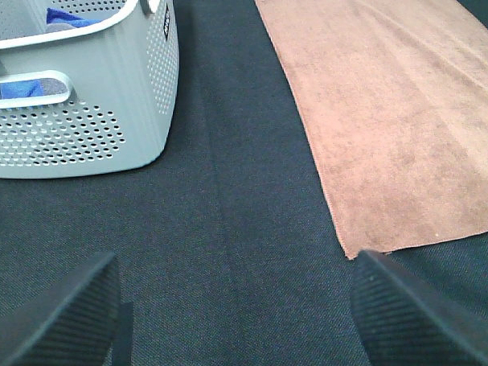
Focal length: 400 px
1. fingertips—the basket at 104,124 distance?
31.6cm
